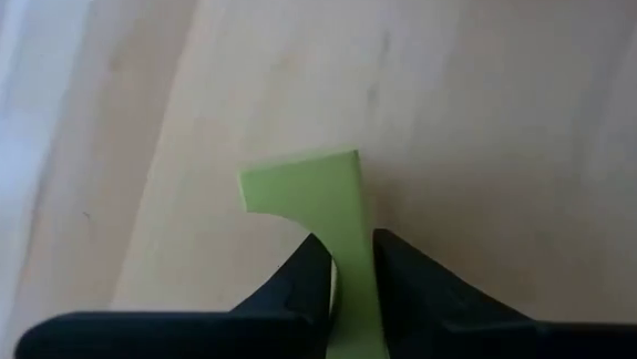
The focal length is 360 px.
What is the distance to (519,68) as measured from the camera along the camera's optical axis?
4.39 inches

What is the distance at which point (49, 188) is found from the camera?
149 mm

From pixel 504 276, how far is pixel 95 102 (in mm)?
165

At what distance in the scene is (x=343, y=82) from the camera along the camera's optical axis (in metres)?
0.123

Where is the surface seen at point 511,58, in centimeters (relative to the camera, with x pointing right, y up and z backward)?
(5.9, 3.7, -11.2)

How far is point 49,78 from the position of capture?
15.0cm

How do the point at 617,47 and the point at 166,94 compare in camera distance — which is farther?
the point at 166,94

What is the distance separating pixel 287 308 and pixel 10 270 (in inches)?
6.34

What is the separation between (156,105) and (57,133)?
1.96 inches

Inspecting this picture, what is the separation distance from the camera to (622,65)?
106 millimetres

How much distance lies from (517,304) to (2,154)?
212 mm

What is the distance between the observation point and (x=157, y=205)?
13.7 centimetres

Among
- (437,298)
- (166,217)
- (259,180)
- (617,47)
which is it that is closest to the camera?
(437,298)

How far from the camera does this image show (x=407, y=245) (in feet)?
0.302

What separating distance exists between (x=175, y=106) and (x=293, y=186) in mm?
78

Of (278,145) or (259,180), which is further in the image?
(278,145)

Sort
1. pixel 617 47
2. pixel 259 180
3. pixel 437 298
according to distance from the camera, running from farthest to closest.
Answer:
pixel 617 47 → pixel 259 180 → pixel 437 298

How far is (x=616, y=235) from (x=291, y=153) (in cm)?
10.1

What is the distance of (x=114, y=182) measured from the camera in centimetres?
14.2

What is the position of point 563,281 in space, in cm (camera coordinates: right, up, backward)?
(7.3, -3.1, -10.7)

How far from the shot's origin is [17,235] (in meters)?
0.152

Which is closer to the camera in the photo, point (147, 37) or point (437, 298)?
point (437, 298)

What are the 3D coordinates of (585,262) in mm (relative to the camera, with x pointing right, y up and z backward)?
(79, -24, -106)
